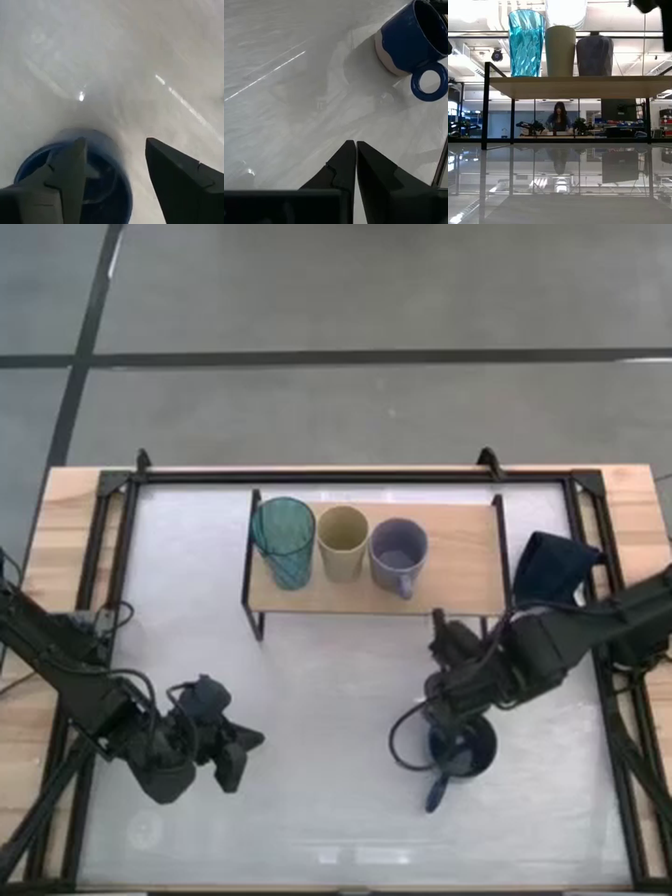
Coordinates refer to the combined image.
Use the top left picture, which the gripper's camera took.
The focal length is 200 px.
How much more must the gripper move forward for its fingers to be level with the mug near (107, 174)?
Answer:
9.5 cm or so.
